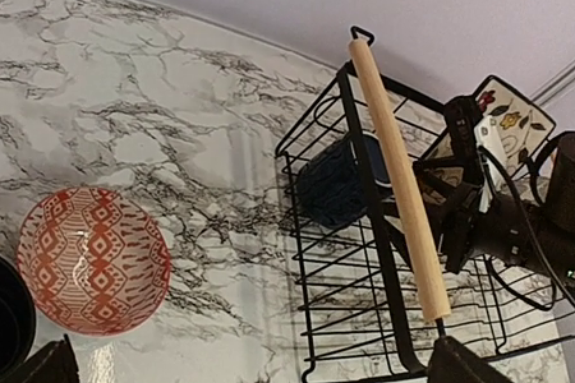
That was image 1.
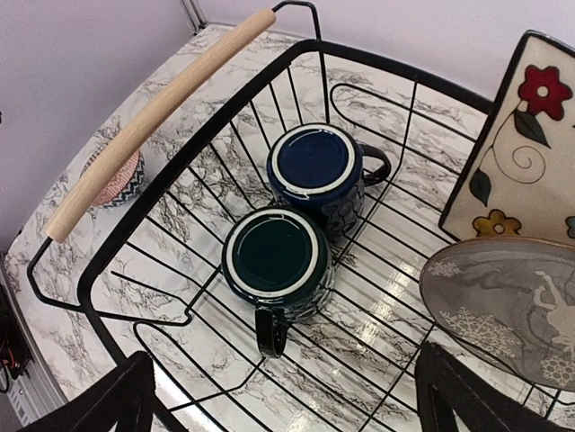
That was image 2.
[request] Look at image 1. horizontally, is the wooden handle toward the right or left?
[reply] Right
